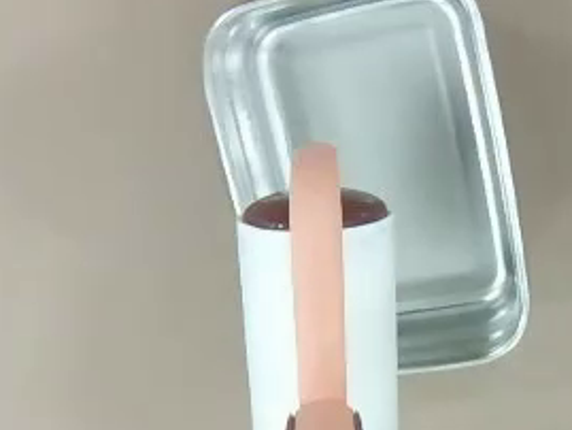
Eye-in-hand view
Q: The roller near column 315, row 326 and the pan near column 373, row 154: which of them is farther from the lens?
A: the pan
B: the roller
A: A
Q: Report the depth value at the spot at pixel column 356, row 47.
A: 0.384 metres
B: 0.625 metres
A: A
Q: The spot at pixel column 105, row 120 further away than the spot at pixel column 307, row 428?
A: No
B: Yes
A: B
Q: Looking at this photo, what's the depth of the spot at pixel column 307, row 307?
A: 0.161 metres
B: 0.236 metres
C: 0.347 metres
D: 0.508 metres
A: A
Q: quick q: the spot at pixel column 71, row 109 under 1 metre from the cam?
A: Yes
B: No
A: A
